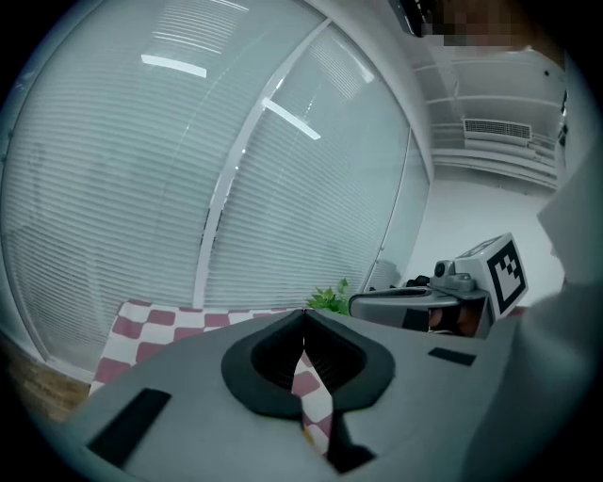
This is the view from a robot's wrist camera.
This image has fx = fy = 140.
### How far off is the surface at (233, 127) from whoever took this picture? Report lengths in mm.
About 344 mm

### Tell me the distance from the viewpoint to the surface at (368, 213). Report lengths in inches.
About 32.7 in

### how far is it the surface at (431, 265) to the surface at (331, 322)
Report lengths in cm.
About 213.0 cm

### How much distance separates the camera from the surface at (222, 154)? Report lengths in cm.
About 35.8 cm

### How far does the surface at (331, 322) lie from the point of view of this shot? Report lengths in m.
About 0.086 m

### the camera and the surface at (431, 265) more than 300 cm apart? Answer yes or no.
No

